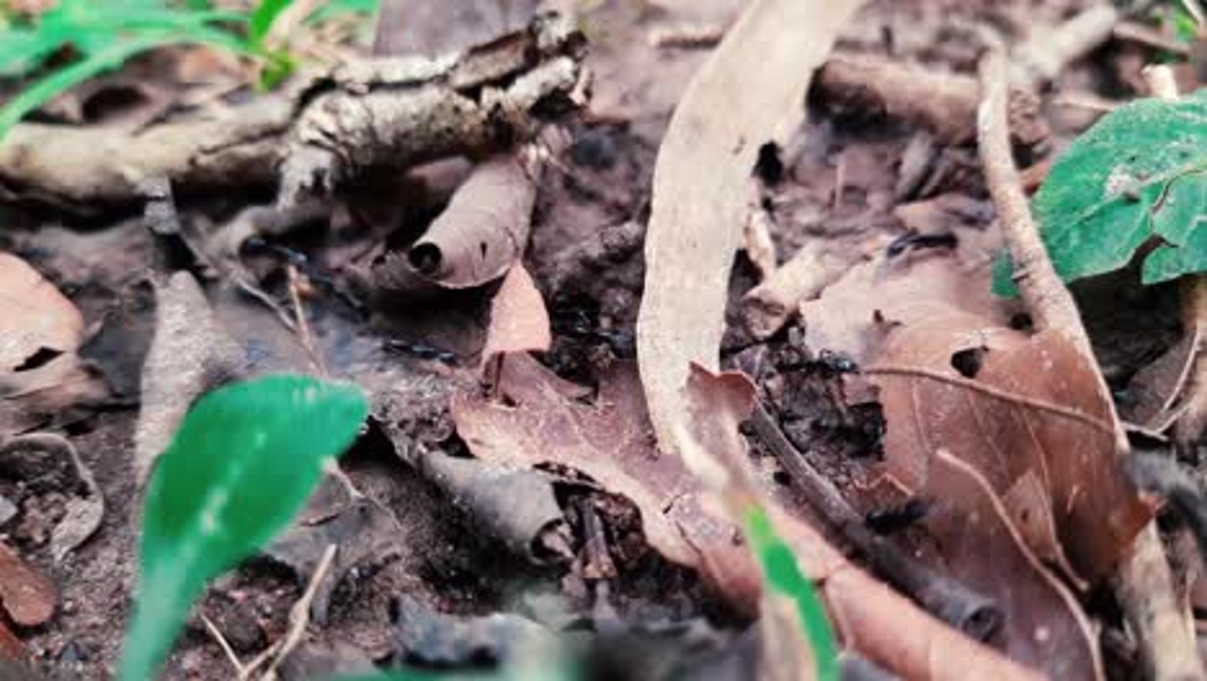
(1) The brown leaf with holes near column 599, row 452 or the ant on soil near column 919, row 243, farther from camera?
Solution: The ant on soil sits farther back.
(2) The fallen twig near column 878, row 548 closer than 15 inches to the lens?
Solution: Yes
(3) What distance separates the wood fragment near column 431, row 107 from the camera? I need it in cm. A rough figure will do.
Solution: 30 centimeters or so.
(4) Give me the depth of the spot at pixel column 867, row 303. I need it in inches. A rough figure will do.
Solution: Estimated at 11 inches.
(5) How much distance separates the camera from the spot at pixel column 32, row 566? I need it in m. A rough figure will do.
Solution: Roughly 0.24 meters from the viewpoint.
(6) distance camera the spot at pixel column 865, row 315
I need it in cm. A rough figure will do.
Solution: Estimated at 27 centimeters.
